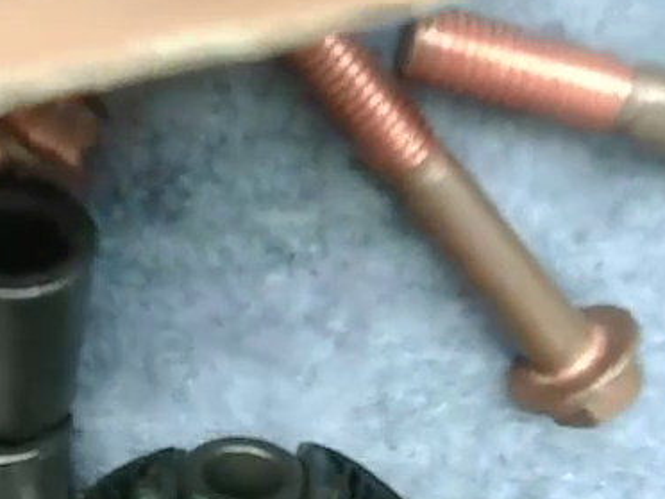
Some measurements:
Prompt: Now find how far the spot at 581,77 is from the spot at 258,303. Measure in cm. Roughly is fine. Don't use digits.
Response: Five centimetres.

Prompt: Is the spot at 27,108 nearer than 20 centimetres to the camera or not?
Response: Yes.

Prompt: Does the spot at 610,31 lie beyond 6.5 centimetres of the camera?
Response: Yes.

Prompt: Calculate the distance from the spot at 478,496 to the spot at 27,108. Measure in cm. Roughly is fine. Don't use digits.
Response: Ten centimetres.

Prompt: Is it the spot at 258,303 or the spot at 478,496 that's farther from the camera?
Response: The spot at 478,496.

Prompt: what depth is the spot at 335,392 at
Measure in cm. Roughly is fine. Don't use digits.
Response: Thirteen centimetres.

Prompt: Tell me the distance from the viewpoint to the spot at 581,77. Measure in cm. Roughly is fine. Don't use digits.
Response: Ten centimetres.

